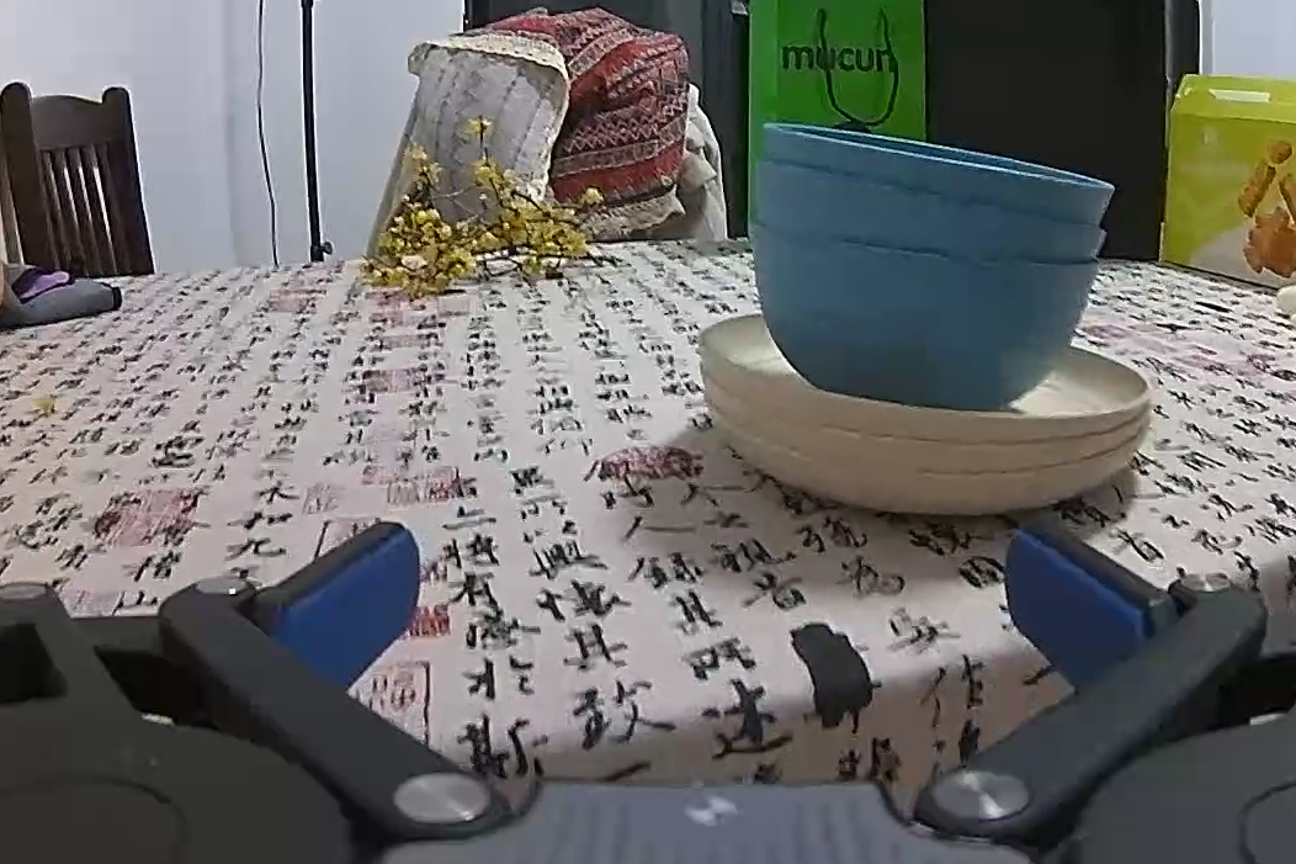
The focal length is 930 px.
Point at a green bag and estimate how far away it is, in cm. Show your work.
Pixel: (835, 58)
Edges: (748, 102), (925, 102)
Span in the image = 925 − 748 = 177 px
True span ≈ 19.5 cm
Distance from the camera = focal length × true span / span in the image = 930 × 19.5 / 177 = 102.5 cm
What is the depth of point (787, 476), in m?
0.35
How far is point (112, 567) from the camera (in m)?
0.28
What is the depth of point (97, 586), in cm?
27.0
